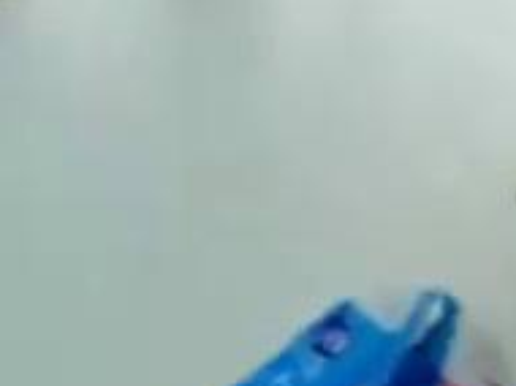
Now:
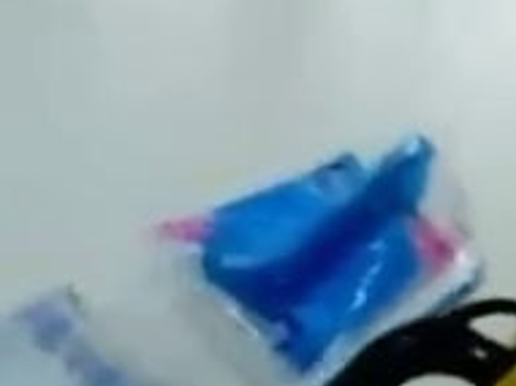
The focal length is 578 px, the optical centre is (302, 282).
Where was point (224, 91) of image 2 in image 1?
[181, 213]
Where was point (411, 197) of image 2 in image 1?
[436, 365]
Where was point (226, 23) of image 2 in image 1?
[171, 109]
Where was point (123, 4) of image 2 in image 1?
[52, 97]
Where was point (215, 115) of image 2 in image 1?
[176, 253]
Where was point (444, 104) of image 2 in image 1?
[438, 186]
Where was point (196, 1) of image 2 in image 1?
[134, 82]
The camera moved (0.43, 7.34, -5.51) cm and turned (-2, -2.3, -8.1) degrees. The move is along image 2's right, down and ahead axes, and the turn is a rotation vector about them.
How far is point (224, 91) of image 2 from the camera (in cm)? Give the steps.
Match in image 1: (181, 213)
Lens distortion: too large to triangulate
Depth: about 38.4 cm
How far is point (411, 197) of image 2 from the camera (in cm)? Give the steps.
Match in image 1: (436, 365)
Lens distortion: small
Corrected for the turn = (436, 365) rotated by (2, 2.3, 8.1) degrees = (448, 365)
Shift in y = 365 - 197 = 168 px
Pixels from centre = 365 - 282 = 83 px
Depth = (focal length * move down - pixels from centre * move ahead) / shift = (578 * 7.34 - 83 * (-5.51)) / 168 = (4242.52 - (-457.33)) / 168 = 4699.85 / 168 = 28.0 cm
